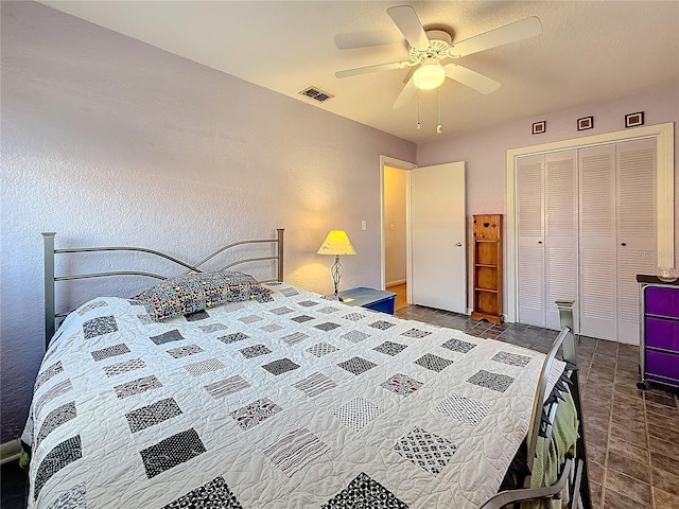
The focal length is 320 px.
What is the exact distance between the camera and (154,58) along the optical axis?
2.16 metres

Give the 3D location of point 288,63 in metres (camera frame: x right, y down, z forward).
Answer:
(-0.38, -1.42, 2.35)

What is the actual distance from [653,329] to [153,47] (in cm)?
406

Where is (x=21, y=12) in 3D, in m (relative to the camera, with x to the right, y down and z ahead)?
(-1.71, -1.30, 1.71)

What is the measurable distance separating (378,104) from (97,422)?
10.3ft

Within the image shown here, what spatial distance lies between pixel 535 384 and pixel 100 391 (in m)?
1.43

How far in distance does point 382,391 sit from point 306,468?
1.28 ft

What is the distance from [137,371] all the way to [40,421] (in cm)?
28

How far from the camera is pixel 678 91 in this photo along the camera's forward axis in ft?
9.23

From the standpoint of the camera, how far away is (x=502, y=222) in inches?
154

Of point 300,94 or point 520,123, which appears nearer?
point 300,94

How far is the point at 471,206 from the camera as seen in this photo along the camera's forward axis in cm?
419

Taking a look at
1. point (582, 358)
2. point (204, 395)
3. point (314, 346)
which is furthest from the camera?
point (582, 358)

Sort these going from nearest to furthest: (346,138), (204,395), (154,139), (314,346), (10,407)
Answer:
(204,395) < (314,346) < (10,407) < (154,139) < (346,138)

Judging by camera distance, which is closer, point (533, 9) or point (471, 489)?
point (471, 489)

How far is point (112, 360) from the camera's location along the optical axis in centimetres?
127

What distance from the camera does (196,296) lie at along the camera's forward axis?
1.92 metres

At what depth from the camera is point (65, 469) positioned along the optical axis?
71 cm

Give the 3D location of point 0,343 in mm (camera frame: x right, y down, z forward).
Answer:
(-1795, 469, 1679)

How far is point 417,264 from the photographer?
4.66m

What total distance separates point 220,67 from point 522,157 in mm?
3337

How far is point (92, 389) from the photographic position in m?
1.04

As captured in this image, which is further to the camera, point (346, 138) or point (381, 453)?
point (346, 138)
